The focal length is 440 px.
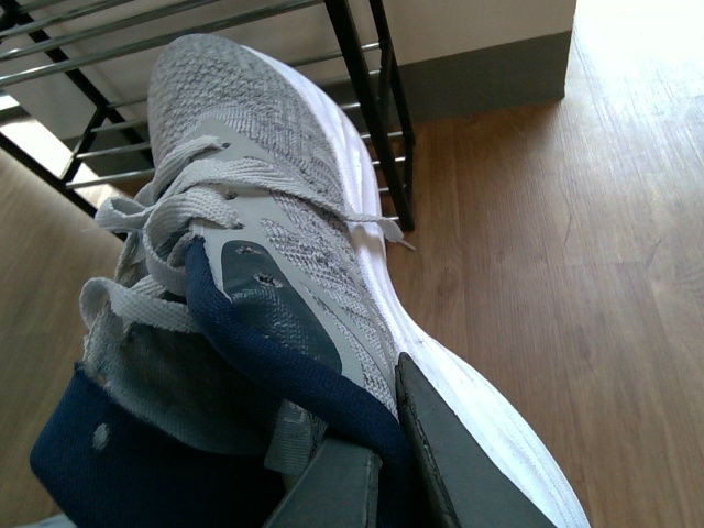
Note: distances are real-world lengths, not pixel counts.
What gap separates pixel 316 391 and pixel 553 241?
593 millimetres

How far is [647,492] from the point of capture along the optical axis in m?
0.436

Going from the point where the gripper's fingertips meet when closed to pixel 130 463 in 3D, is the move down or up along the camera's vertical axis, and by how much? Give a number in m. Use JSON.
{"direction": "down", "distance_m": 0.024}

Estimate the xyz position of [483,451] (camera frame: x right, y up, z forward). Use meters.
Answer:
(0.020, -0.028, 0.068)

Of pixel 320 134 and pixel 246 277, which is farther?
pixel 320 134

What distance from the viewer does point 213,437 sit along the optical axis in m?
0.112

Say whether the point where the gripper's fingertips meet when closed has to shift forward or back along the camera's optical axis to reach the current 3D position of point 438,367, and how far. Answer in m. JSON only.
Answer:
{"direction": "forward", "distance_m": 0.026}

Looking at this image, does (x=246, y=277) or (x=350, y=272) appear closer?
(x=246, y=277)

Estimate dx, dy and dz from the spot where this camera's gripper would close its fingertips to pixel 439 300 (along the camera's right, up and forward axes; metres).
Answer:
(0.109, -0.020, 0.491)

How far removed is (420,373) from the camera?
86 mm

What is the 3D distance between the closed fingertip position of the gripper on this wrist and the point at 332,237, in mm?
38

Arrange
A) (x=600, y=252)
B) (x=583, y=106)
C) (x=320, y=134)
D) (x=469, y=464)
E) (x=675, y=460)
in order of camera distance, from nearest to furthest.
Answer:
(x=469, y=464), (x=320, y=134), (x=675, y=460), (x=600, y=252), (x=583, y=106)

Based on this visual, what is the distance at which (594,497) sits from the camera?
445 mm

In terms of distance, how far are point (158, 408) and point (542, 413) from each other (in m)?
0.483

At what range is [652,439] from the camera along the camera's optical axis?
0.454m

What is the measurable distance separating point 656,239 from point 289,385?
630 mm

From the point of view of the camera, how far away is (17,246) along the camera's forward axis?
913 millimetres

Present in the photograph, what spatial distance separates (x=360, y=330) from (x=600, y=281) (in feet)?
1.817

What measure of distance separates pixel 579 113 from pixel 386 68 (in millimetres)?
370

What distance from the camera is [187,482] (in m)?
0.109

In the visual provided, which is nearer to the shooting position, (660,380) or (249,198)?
(249,198)

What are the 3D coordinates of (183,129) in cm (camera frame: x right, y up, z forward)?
(-6.3, 5.2, 16.2)

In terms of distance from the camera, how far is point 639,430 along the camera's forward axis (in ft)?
1.513

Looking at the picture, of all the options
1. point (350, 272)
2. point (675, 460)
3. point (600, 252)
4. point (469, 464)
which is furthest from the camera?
point (600, 252)

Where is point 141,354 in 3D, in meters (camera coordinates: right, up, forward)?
(-0.053, -0.021, 0.109)

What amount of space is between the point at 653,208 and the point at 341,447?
25.89 inches

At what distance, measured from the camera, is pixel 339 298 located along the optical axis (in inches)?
3.68
